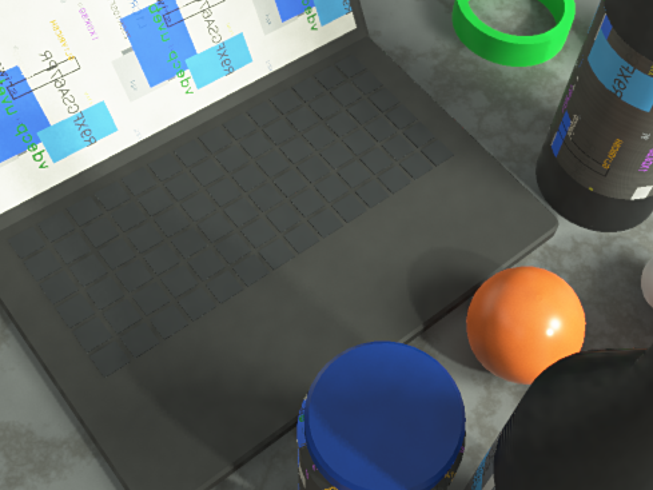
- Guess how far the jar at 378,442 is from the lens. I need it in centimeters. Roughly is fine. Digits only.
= 35
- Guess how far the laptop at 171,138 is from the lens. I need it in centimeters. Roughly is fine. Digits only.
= 56
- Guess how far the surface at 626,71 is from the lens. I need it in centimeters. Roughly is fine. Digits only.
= 43
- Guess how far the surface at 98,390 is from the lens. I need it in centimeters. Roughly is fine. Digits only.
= 47
